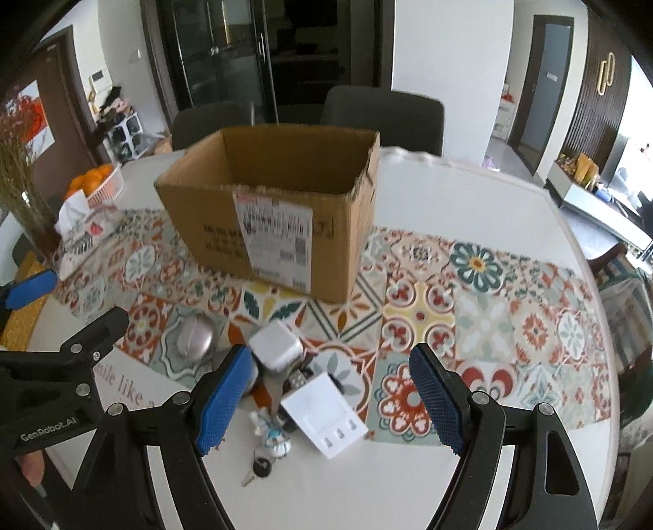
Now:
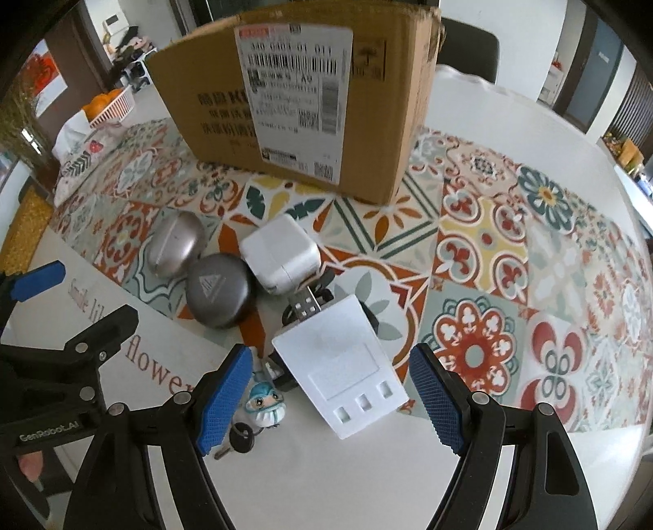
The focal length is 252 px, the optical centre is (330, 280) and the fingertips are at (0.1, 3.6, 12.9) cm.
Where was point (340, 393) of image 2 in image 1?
[324, 428]
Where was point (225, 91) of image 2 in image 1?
[226, 229]
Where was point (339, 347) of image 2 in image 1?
[321, 400]
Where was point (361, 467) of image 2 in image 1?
[345, 478]
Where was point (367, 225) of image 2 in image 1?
[332, 320]
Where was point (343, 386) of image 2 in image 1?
[325, 424]
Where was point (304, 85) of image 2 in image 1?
[283, 236]
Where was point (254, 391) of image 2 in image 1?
[270, 434]
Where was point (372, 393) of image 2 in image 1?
[343, 427]
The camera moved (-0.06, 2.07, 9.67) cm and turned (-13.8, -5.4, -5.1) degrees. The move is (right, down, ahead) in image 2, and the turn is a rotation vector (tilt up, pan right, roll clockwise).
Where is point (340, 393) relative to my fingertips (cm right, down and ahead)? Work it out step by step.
Same point in image 1: (324, 428)
Lens distortion: too large to triangulate
Estimated depth: about 12.9 cm
Right of the camera: about 0.6 cm
Down from the camera: about 6.2 cm
Offset = (right, down, depth) - fingertips = (0.6, 6.2, 12.9) - (0.1, 3.6, 12.9) = (0.5, 2.6, 0.0) cm
Is that point where the fingertips would close? no
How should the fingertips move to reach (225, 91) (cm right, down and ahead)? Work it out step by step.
Same point in image 1: (226, 229)
Lens distortion: too large to triangulate
Estimated depth: about 13.5 cm
Right of the camera: about -7.7 cm
Down from the camera: about -14.0 cm
Offset = (right, down, depth) - fingertips = (-7.7, -14.0, 13.5) - (0.1, 3.6, 12.9) = (-7.8, -17.6, 0.6) cm
Is that point where the fingertips would close? no
